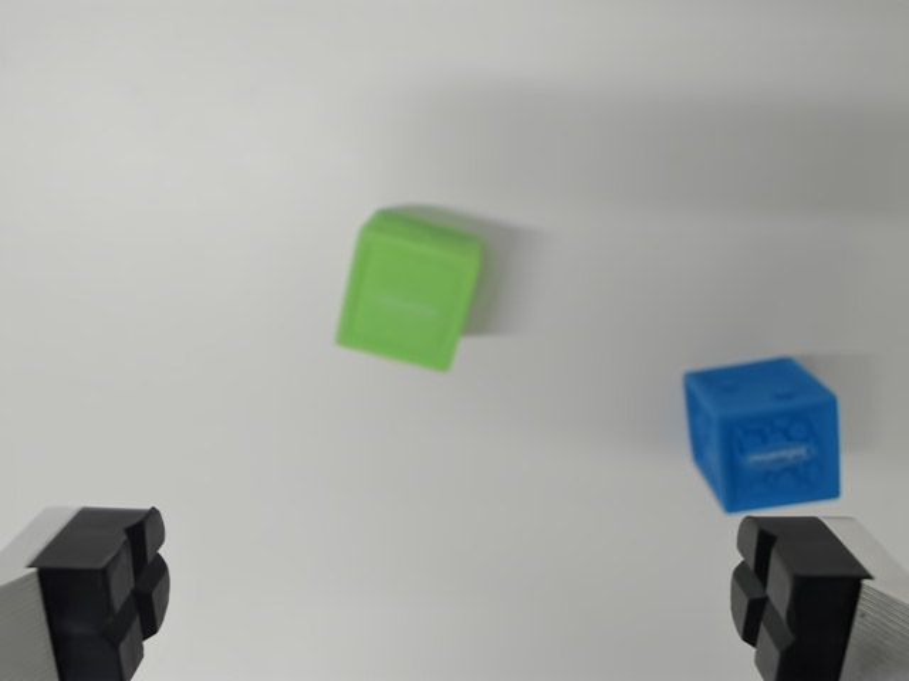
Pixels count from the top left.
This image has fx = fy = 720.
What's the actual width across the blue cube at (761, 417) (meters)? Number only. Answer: 0.070
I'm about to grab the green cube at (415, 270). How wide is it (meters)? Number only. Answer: 0.054
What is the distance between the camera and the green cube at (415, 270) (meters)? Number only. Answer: 0.314
